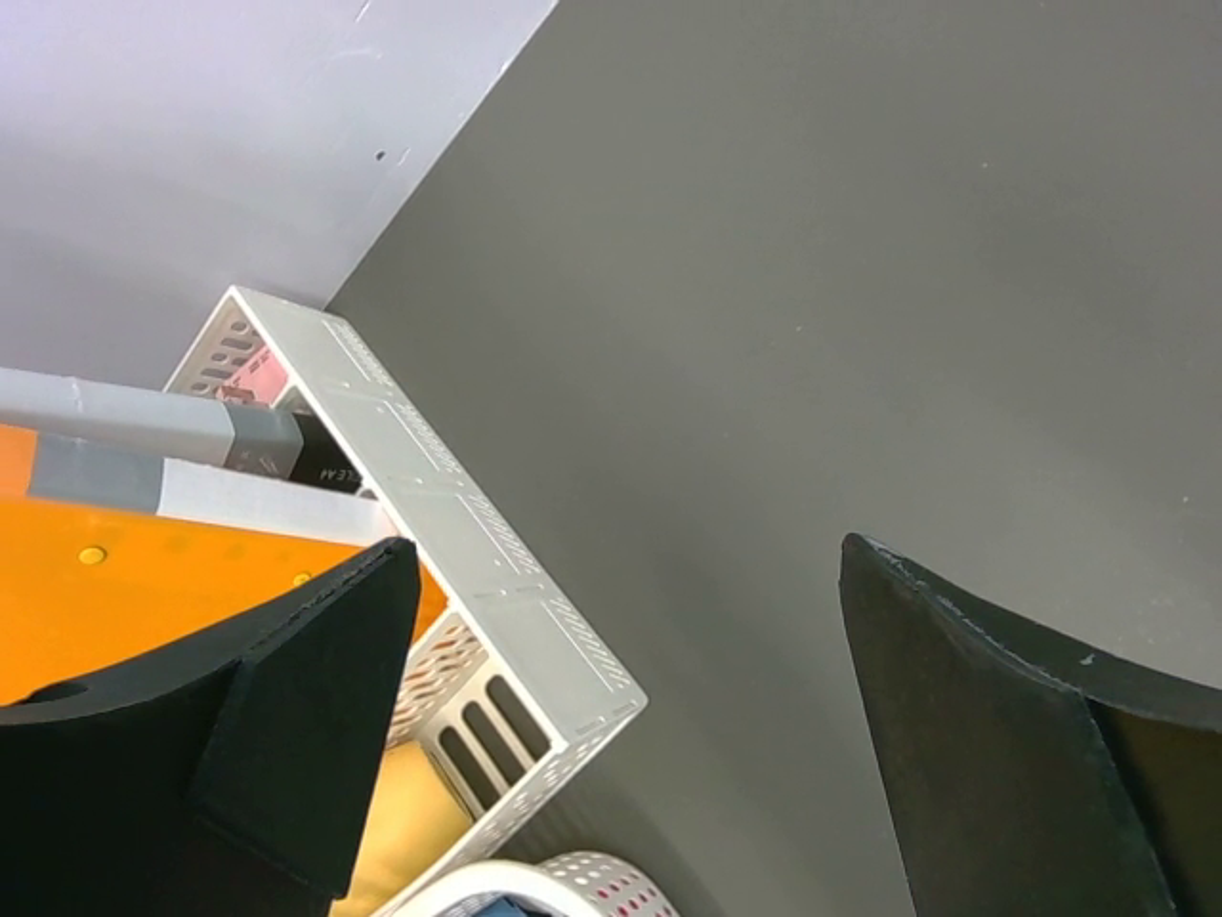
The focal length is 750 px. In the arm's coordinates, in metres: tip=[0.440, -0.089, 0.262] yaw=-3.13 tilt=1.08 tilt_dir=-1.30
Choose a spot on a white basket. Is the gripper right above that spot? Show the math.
White basket: pixel (575, 883)
Spot straight below the gripper: (852, 564)
Error right in the picture ≈ -0.113 m
Error up in the picture ≈ -0.140 m
Picture right, in the arm's axes = (cos(yaw), sin(yaw)) = (cos(-3.13), sin(-3.13)) = (-1.000, -0.012)
Picture up, in the arm's axes = (-sin(yaw), cos(yaw)) = (0.012, -1.000)
Move = error right × picture right + error up × picture up = -0.113 × (-1.000, -0.012) + (-0.140) × (0.012, -1.000) = (0.111, 0.141) m
Goal = tip + move = (0.440, -0.089) + (0.111, 0.141) = (0.551, 0.052) m
Distance to move = √(0.111² + 0.141²) = 0.179 m
Lined up (within 0.02 m)? 0.179 ≥ 0.02, so no
